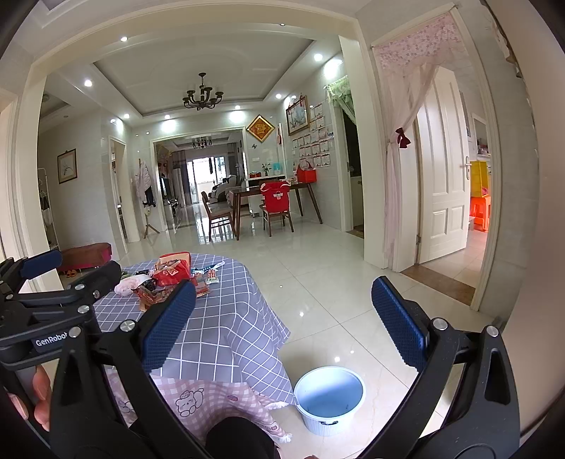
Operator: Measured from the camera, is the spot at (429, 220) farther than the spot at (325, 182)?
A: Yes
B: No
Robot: B
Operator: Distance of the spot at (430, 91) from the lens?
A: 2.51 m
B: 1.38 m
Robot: B
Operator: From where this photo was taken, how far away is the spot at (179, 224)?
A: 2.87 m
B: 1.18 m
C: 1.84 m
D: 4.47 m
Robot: D
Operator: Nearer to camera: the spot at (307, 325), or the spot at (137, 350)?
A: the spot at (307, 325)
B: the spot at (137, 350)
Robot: B
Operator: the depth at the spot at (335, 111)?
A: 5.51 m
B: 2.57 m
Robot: B
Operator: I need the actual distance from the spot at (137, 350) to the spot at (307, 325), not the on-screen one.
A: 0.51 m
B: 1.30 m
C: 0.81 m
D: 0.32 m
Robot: B
